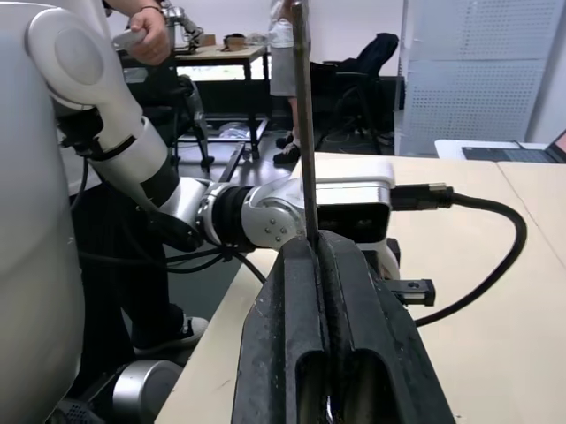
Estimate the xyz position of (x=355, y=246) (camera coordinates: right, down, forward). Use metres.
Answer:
(0.018, 0.008, 0.082)

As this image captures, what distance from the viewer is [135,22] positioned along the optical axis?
0.70 metres

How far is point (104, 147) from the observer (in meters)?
0.28

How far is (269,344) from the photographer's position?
0.202 ft

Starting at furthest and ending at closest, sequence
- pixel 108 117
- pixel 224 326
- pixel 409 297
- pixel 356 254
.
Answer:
pixel 224 326 > pixel 108 117 > pixel 409 297 > pixel 356 254

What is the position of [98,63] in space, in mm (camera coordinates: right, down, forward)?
(-130, -109, 250)

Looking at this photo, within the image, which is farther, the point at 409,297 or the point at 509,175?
the point at 509,175

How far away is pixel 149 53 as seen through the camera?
717 millimetres

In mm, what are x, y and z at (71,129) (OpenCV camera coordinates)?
(-160, -64, 267)

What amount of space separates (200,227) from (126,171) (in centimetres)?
8.6

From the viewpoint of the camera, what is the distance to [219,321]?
14.14 inches

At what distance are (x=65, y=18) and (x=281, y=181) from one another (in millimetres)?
197

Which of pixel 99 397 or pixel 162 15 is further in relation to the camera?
pixel 162 15

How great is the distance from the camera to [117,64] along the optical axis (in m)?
0.27

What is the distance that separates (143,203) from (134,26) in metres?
0.53

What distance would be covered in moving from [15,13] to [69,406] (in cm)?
35.9

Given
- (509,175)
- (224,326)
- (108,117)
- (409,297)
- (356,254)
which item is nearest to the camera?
(356,254)

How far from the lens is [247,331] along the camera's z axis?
6.5 cm

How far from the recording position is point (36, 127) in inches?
8.28

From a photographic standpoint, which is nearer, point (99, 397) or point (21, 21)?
point (21, 21)

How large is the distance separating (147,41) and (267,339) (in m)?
0.78

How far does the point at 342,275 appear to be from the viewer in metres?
0.07

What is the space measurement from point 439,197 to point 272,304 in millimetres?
148
